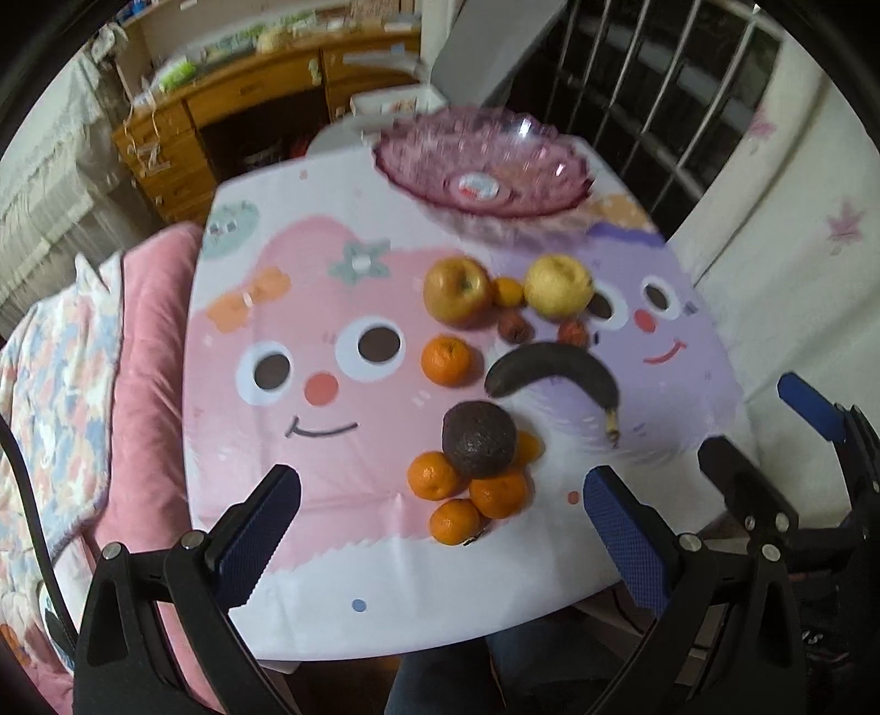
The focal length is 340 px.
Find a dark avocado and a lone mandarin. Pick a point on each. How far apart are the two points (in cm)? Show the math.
Dark avocado: pixel (480, 439), depth ≈ 22.9 cm
Lone mandarin: pixel (447, 361), depth ≈ 27.8 cm
Offset in the image plane ≈ 5.9 cm
Depth offset = 27.8 − 22.9 = 4.9 cm
Total distance = √(offset in the image plane² + depth offset²) = √(5.9² + 4.9²) = 7.7 cm
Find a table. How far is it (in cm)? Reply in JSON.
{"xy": [385, 605], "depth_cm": 23.4}
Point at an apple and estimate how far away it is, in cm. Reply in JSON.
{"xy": [458, 289], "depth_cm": 28.6}
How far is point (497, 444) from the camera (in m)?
0.23
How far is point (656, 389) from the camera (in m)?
0.31
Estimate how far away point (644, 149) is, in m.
0.47
